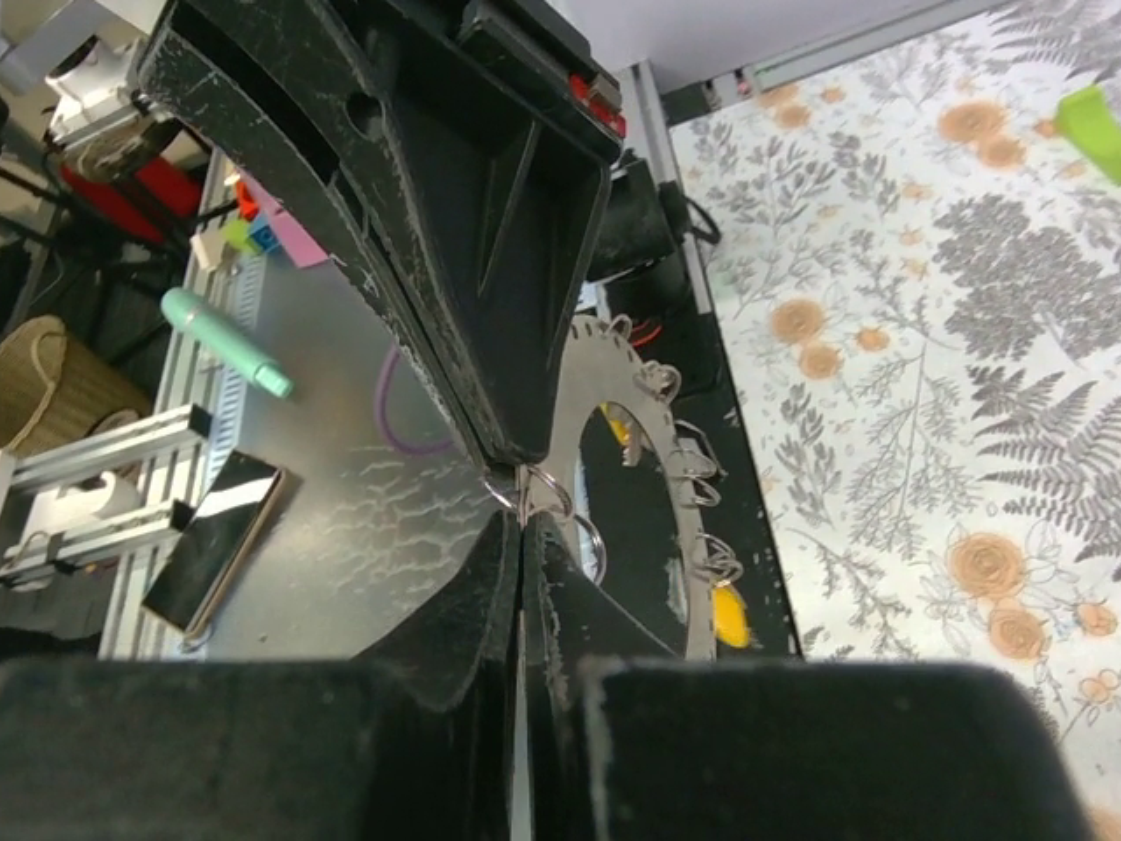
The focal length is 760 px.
To be horizontally centred in the wrist-camera photo, does the phone need to move right or left? Return JSON. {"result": "right"}
Is the phone at a larger or smaller distance from the camera than the wicker basket at (48, 393)? Say farther or closer. Return JSON. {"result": "closer"}
Is the phone sitting left or right of the wicker basket at (48, 393) in the photo? Return JSON. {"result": "right"}
